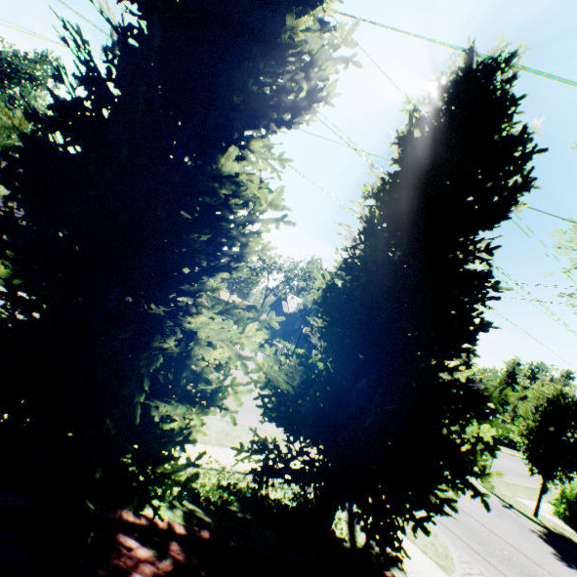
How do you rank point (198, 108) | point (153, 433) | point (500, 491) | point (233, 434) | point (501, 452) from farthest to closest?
point (501, 452) > point (500, 491) > point (233, 434) > point (153, 433) > point (198, 108)

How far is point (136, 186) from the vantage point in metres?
3.67

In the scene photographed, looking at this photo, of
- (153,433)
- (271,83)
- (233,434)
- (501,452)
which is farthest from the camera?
(501,452)

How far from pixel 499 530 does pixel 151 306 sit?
14158mm

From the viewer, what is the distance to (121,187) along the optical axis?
370cm

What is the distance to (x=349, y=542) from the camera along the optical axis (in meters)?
6.69

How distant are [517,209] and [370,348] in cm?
450

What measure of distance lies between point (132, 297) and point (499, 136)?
8560 millimetres

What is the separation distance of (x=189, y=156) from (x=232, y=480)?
22.6 ft

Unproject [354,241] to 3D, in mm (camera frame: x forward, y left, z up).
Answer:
(8275, -1779, 1247)

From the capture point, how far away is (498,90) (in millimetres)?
7251

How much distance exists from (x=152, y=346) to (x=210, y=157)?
9.57 feet

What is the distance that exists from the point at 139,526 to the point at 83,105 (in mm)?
5111

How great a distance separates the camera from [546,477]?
1469cm

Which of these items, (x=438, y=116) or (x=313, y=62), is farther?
(x=438, y=116)

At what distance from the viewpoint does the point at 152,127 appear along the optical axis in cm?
408

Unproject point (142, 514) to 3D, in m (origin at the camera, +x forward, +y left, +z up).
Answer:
(3.99, 1.82, -2.81)

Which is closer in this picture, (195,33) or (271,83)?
(195,33)

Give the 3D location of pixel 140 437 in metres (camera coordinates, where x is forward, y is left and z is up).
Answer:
(3.77, 1.75, -1.77)

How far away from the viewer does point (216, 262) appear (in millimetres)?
5174

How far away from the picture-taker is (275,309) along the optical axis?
2751 inches

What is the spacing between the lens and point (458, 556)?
26.7ft

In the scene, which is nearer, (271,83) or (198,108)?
(198,108)
